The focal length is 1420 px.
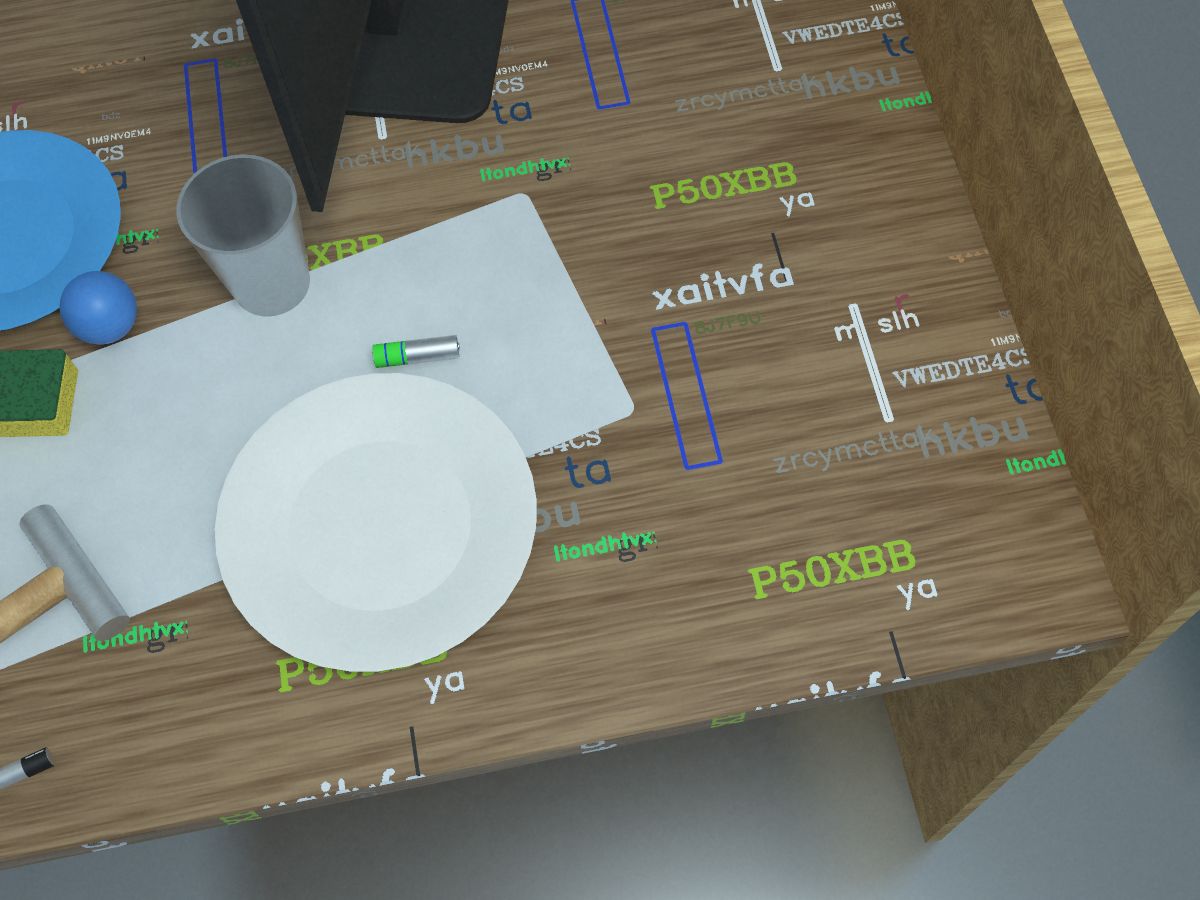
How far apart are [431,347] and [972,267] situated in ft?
1.42

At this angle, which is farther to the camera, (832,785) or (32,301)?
(832,785)

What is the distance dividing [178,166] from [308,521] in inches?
13.92

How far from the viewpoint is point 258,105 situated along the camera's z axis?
1.22 m

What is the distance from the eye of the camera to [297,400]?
3.506 feet

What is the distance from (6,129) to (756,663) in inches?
30.68

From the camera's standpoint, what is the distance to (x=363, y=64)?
1218 millimetres

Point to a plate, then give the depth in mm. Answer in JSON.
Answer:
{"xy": [375, 522], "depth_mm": 1043}

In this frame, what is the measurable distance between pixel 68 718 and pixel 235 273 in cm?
34.0

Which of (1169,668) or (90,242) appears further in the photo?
(1169,668)

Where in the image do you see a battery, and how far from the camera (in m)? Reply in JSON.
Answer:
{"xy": [416, 351], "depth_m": 1.088}

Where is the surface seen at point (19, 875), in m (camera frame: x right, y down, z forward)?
(-0.707, 0.518, 1.724)

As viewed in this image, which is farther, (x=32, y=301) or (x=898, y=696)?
(x=898, y=696)

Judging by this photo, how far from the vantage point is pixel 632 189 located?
1.17 metres

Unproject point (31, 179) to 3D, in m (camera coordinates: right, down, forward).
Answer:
(-0.475, -0.226, 1.182)

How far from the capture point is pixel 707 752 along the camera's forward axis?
69.62 inches

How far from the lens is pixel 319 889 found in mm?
1709

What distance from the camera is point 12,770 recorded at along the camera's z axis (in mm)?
961

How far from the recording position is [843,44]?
122.8 centimetres
